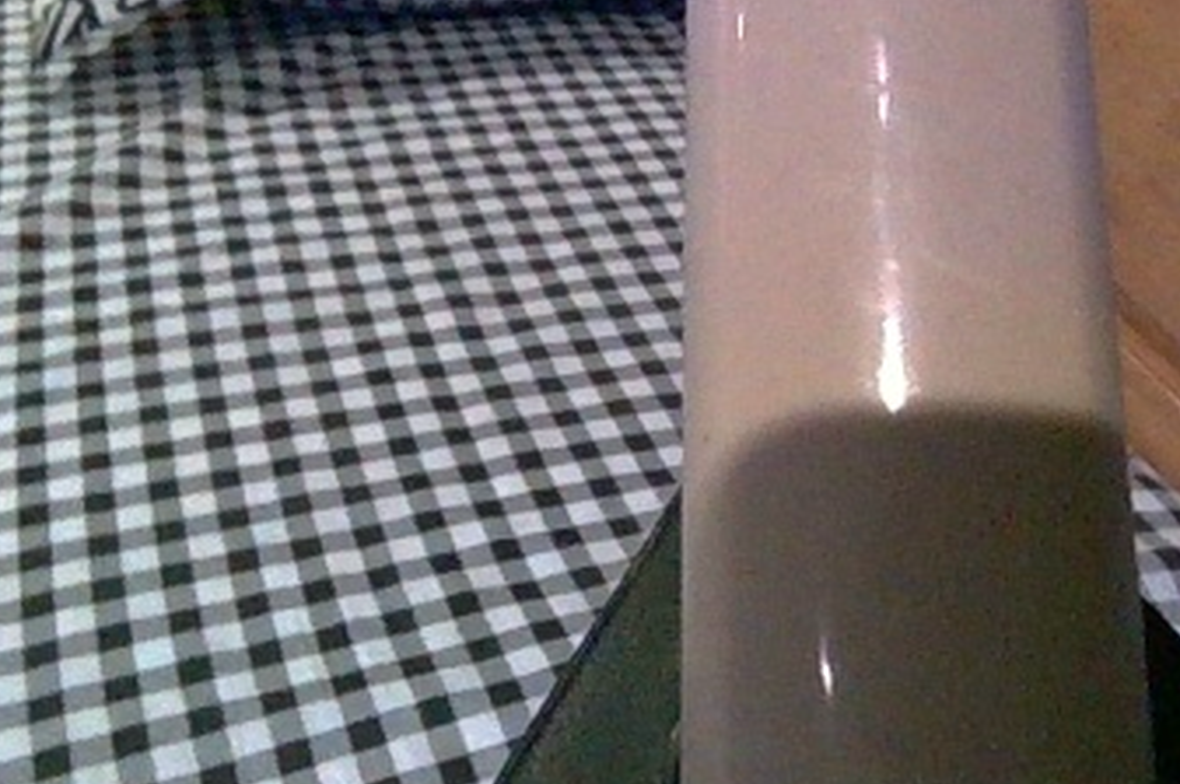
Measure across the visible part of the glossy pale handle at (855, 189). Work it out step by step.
Real size ≈ 2.3 cm
Endpoints: (689, 195), (1102, 181)
Size in pixels = √((1102 − 689)² + (195 − 181)²) = 413 px
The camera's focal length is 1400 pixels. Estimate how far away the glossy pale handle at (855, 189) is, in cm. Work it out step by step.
Distance = focal length × real size / size in pixels = 1400 × 2.3 / 413 = 7.8 cm
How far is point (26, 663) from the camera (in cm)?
40.7
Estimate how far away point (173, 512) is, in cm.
46.2
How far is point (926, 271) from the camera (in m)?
0.073
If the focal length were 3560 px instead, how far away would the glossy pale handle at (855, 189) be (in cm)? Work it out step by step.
Distance = focal length × real size / size in pixels = 3560 × 2.3 / 413 = 19.8 cm
